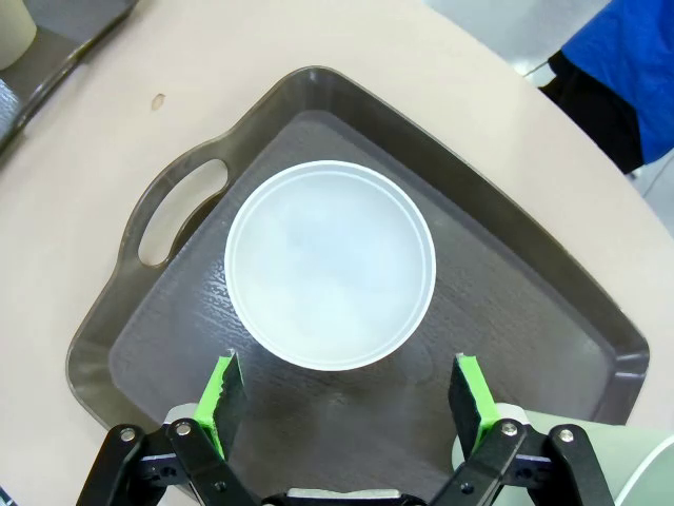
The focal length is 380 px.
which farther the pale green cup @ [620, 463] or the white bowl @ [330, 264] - The white bowl
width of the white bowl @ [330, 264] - 114 millimetres
